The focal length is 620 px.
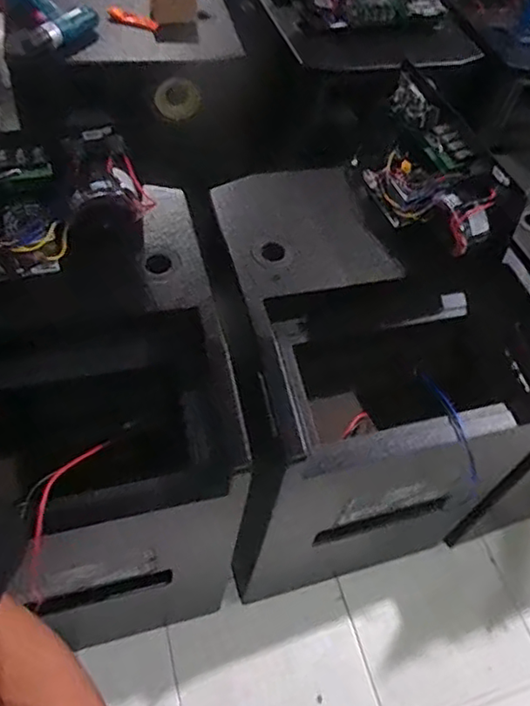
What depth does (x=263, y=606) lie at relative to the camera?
1374mm

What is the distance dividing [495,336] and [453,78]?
27.93 inches

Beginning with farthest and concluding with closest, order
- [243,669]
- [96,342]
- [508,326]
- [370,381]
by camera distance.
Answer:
1. [243,669]
2. [370,381]
3. [508,326]
4. [96,342]

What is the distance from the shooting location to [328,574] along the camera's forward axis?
1395 mm

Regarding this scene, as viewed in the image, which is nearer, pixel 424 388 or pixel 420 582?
pixel 424 388

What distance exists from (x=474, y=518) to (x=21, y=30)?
1.331 meters

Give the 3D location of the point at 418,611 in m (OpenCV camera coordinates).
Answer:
(0.346, 0.574, 1.410)

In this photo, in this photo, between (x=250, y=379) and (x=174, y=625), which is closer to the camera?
(x=250, y=379)

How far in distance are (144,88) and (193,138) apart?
16.7 centimetres

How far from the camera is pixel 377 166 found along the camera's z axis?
1061mm

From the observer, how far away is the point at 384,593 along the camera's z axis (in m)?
1.423

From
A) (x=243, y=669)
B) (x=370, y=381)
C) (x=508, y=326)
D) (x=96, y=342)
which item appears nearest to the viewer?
(x=96, y=342)

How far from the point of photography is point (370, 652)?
1.360 m

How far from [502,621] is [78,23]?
1.535 metres

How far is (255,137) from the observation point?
56.15 inches

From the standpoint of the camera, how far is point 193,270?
0.919m

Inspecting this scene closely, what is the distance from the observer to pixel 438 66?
1.292m

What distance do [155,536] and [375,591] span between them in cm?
71.9

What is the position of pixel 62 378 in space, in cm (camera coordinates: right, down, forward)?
(-28.0, 3.3, 87.7)

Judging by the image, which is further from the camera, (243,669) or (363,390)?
(243,669)

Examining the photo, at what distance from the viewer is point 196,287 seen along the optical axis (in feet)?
2.969

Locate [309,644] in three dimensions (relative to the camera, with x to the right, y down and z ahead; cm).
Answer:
(9.6, 61.2, 135.0)

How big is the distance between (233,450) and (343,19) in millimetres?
1009
